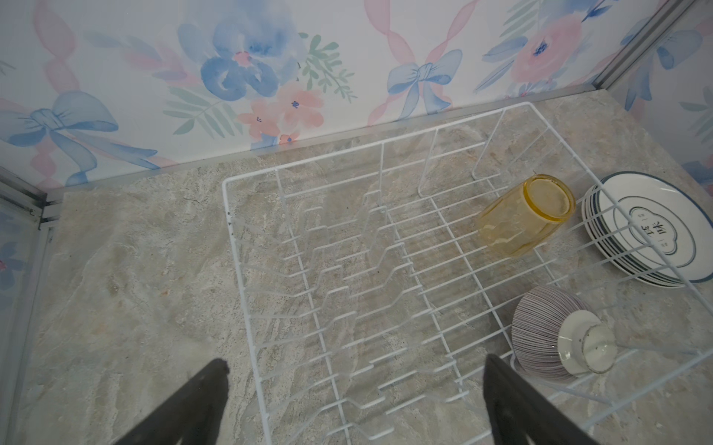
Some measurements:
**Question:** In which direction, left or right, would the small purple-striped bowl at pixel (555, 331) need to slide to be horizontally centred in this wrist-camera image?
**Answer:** left

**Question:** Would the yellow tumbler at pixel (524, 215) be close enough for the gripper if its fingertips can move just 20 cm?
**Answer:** No

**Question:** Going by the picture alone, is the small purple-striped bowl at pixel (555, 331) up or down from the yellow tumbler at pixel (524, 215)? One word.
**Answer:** down

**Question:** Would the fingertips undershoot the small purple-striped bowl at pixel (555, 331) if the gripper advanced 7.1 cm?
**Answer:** Yes

